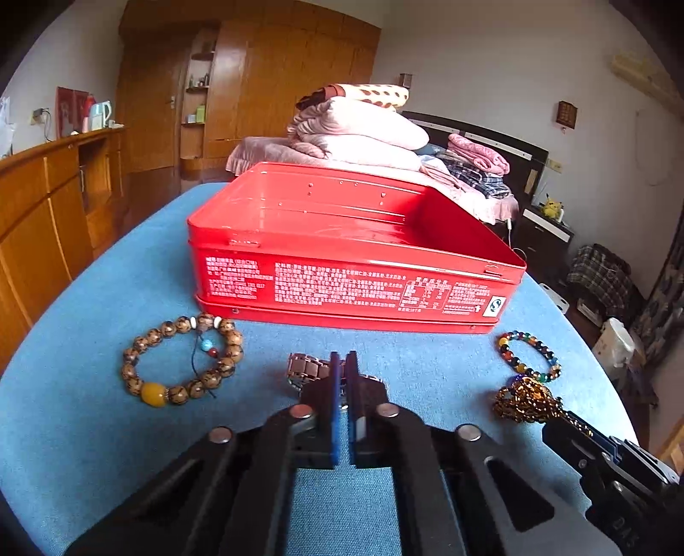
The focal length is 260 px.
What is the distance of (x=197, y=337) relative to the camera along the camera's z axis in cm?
15.0

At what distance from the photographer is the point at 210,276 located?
149 mm

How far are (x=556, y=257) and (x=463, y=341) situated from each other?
2109 mm

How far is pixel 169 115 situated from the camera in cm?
230.1

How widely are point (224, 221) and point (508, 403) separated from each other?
24.7 centimetres

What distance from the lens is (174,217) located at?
290mm

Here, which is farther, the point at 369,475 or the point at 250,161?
the point at 250,161

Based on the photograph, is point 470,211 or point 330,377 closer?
point 330,377

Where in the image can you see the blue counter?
(107, 299)

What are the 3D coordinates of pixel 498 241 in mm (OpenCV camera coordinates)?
(143, -46, 208)

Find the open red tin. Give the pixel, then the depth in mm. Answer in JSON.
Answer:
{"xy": [351, 273], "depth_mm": 156}

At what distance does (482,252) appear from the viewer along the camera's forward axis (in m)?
0.229

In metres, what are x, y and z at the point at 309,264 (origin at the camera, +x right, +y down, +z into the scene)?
(-0.019, -0.015, 0.150)

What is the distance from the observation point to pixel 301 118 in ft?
3.834

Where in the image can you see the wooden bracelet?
[182, 361]

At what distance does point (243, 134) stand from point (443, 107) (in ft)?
7.997

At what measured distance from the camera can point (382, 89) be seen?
1.026m

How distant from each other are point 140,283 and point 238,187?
128 mm

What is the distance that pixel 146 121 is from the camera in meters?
2.154

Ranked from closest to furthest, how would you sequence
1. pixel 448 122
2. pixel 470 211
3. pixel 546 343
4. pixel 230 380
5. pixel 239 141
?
pixel 230 380 → pixel 546 343 → pixel 470 211 → pixel 448 122 → pixel 239 141

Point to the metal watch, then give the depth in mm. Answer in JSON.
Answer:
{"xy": [306, 370], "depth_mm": 123}
